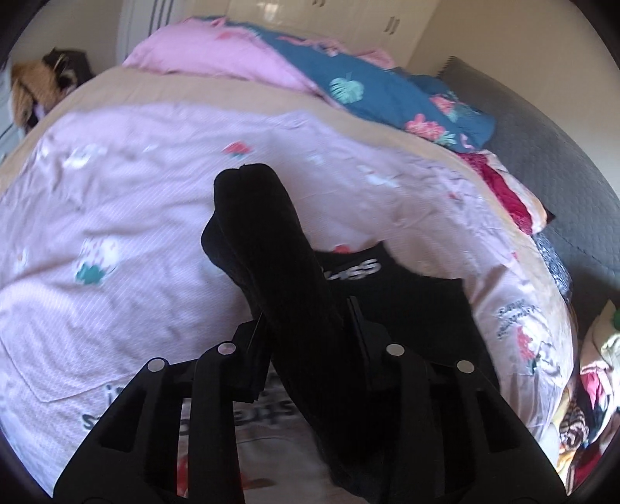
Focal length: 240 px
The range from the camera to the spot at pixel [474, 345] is 25.2 centimetres.
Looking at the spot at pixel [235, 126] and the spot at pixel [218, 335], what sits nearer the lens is the spot at pixel [218, 335].
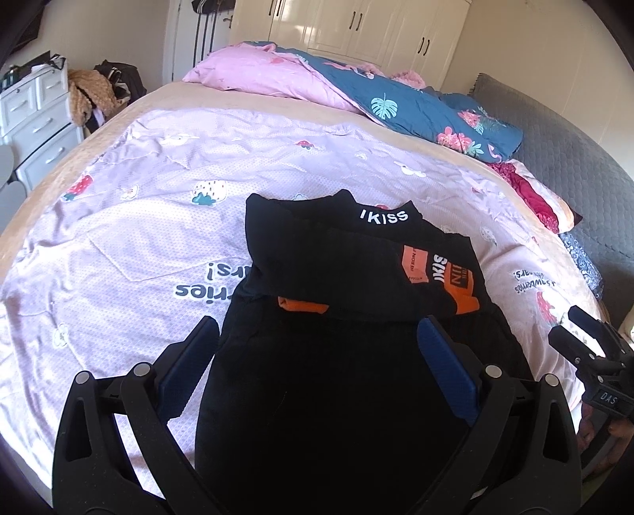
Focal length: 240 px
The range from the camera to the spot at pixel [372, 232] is 37.5 centimetres.
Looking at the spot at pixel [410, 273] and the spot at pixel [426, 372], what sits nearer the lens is the spot at pixel [426, 372].
